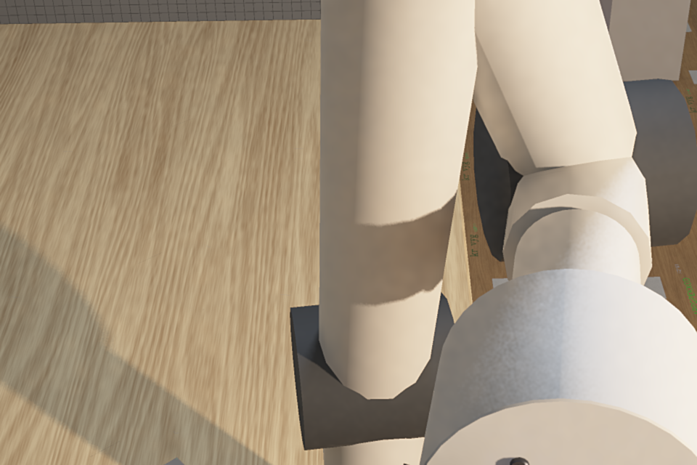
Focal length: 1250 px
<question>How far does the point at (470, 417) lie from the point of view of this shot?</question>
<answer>30.6 cm</answer>
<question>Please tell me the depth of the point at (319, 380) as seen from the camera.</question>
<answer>54.6 cm</answer>
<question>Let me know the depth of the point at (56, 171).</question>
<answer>101.7 cm</answer>
